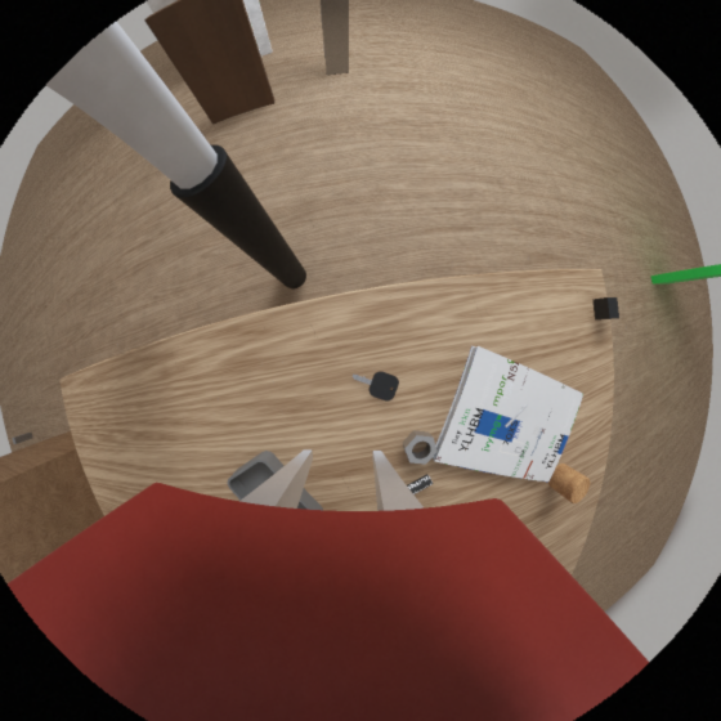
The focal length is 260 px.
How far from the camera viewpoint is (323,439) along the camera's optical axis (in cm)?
27.3

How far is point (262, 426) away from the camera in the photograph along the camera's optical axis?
27.0cm

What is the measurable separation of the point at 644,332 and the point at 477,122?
1575 millimetres

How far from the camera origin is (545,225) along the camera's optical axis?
34.04 inches

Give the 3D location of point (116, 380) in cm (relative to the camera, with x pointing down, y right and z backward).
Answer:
(2.9, -35.5, -26.0)

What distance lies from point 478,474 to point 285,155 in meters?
1.222

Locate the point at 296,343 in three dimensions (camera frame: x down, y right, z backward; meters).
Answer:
(-0.018, -0.066, -0.265)

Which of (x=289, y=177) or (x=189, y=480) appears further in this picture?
(x=289, y=177)

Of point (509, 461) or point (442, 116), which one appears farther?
point (442, 116)

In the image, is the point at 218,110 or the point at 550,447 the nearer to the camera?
the point at 550,447

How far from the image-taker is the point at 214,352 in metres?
0.262

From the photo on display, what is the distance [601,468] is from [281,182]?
1.280 meters

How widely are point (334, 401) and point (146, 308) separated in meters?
1.099

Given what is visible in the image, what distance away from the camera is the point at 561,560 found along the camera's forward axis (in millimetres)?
308

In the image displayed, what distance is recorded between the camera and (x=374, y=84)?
0.788m

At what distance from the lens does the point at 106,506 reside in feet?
0.897

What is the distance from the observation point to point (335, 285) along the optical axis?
0.863 meters
